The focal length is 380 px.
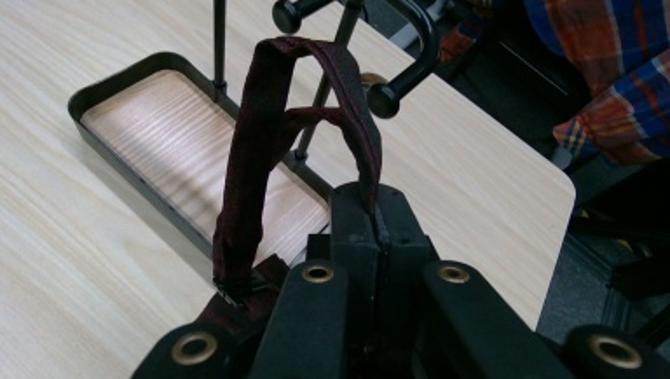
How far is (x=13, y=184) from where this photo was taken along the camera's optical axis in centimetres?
25.8

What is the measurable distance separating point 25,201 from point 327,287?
28.1 centimetres

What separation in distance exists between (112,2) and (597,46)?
33.92 inches

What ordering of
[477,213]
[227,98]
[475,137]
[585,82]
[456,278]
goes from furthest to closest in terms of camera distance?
[585,82], [475,137], [477,213], [227,98], [456,278]

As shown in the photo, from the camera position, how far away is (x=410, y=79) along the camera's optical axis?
13.7 cm

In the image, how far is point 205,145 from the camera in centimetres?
30.6

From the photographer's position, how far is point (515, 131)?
1353 mm

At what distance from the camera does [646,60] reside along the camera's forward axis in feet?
2.404

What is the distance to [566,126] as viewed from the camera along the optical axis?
852 mm

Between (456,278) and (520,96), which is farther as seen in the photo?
(520,96)

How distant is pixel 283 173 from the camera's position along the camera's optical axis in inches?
12.40

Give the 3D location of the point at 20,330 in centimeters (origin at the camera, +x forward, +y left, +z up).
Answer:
(22.2, 18.7, -8.4)

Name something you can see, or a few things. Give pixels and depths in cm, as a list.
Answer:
- tray [157, 124]: 30.2 cm

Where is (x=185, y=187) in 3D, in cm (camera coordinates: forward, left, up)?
(28.5, 11.3, 0.1)

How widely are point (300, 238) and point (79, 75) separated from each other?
0.228 metres

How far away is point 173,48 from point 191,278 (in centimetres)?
21.9

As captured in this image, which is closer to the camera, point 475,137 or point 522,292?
point 522,292

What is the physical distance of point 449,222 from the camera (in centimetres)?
35.3
